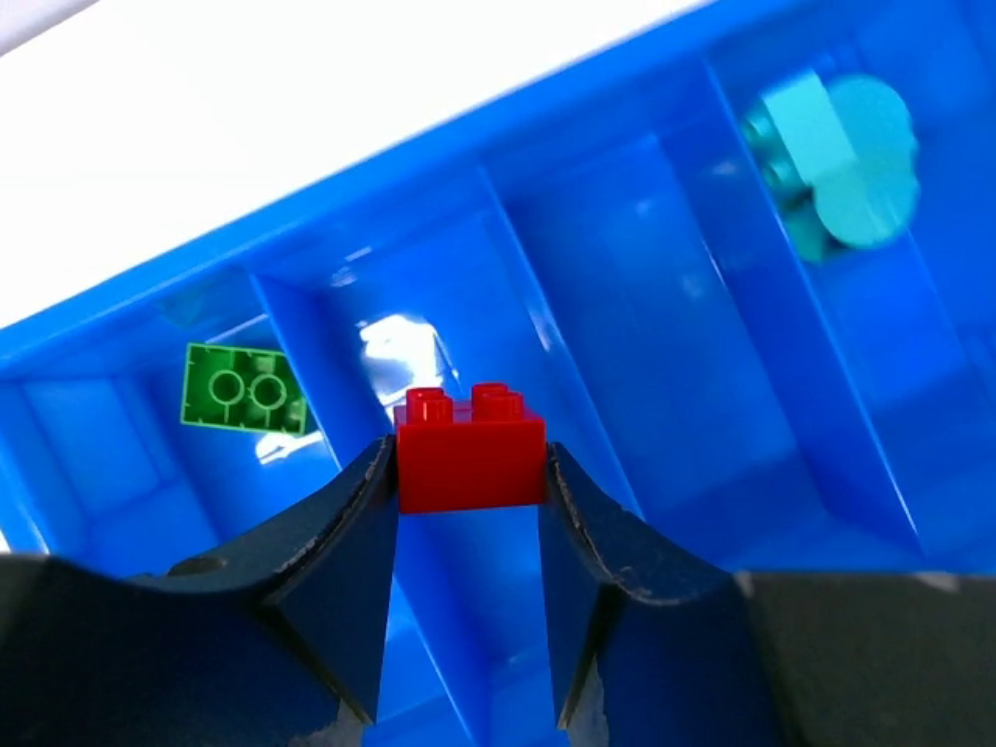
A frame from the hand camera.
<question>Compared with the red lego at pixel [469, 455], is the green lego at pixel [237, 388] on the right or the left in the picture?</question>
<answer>left</answer>
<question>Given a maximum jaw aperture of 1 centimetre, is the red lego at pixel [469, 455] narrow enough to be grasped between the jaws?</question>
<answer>No.</answer>
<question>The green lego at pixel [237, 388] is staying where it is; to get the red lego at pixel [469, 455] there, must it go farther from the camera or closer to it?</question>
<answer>farther</answer>
